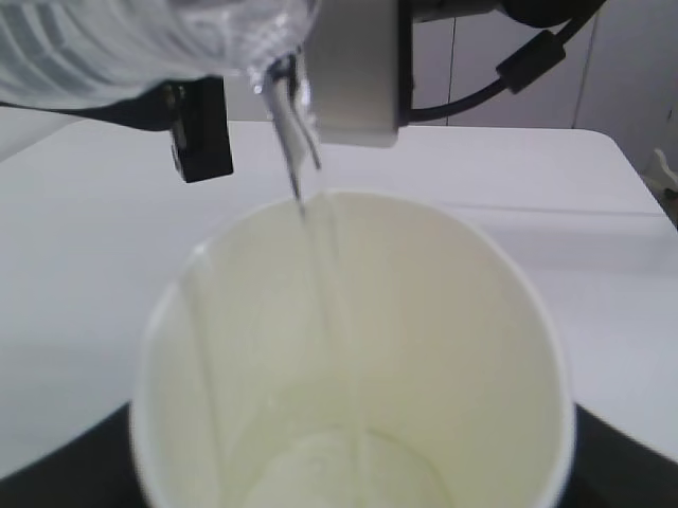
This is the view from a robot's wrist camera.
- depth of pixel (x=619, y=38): 120.8 cm
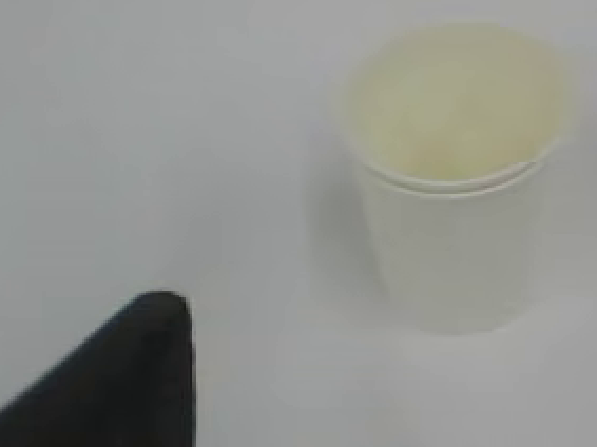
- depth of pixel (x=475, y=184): 28.0 cm
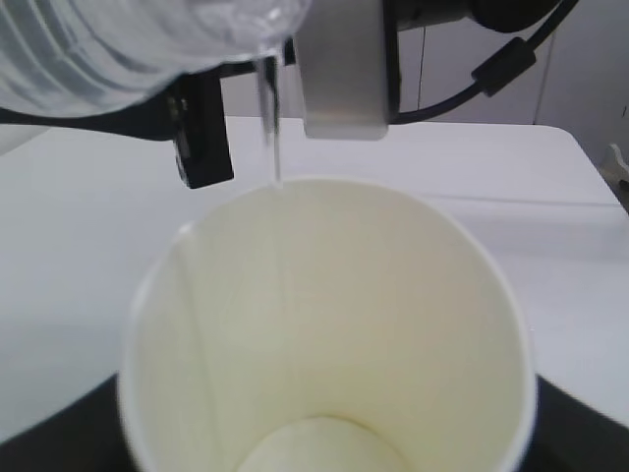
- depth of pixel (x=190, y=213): 40.3 cm
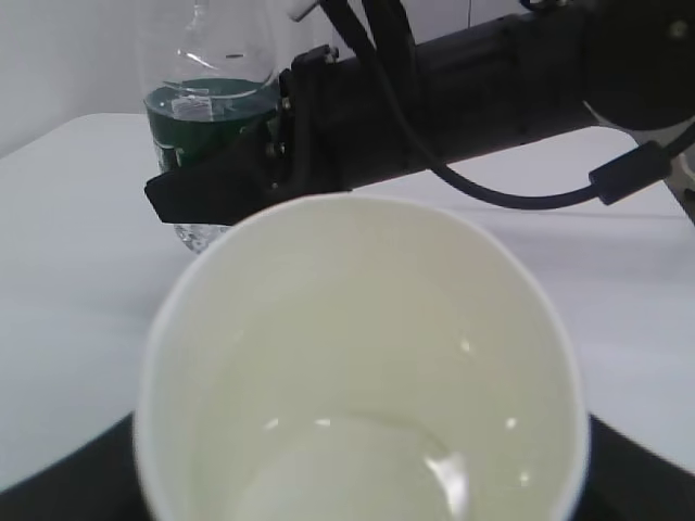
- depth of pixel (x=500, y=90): 21.0 cm
